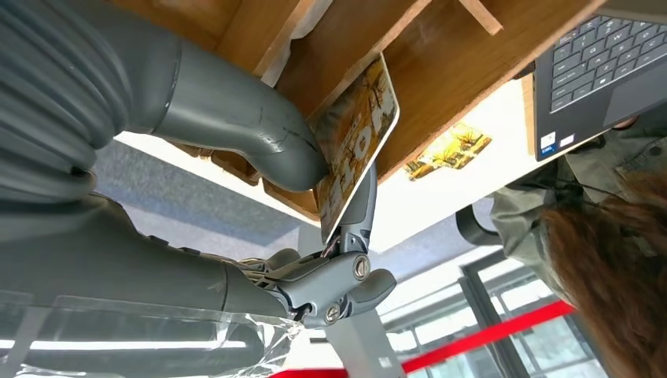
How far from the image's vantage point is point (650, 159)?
1.852ft

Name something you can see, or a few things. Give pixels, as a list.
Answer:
- tray [448, 48]
- yellow-orange printed card [358, 131]
